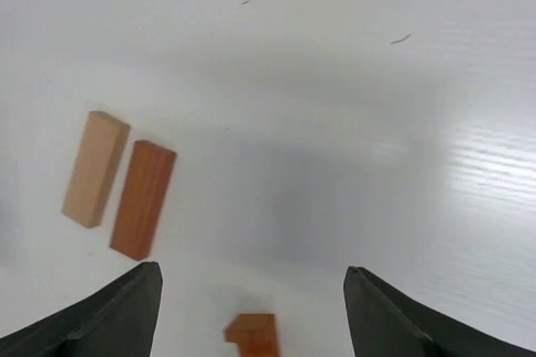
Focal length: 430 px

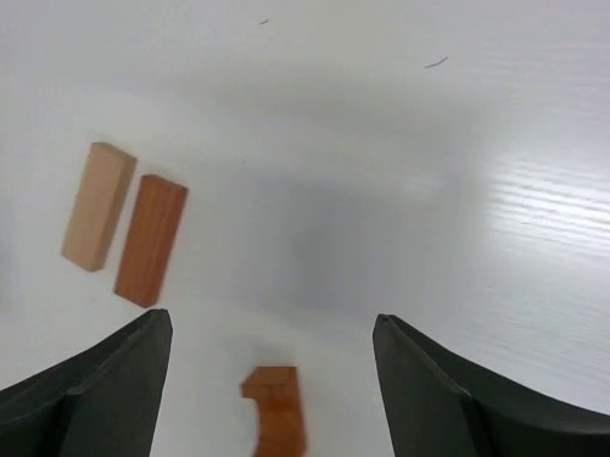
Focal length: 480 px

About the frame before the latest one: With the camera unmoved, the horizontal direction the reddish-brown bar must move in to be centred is right.
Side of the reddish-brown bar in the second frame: left.
